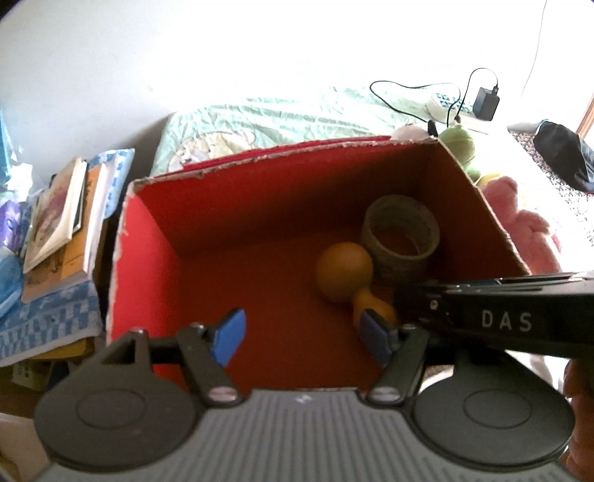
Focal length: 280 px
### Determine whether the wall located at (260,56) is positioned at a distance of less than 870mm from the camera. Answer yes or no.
Yes.

